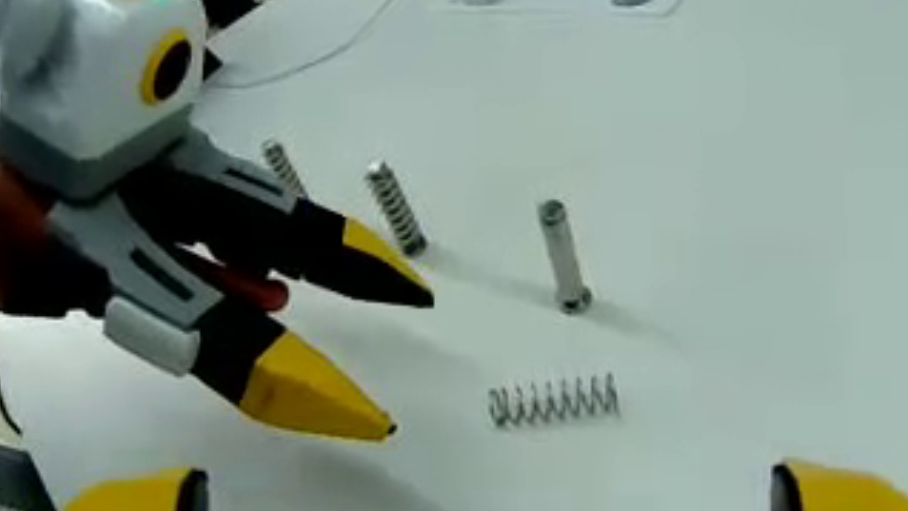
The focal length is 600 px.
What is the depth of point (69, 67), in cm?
14.5
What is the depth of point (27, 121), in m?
0.145
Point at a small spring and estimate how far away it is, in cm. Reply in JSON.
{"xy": [589, 398], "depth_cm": 23.5}
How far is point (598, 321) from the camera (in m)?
0.265
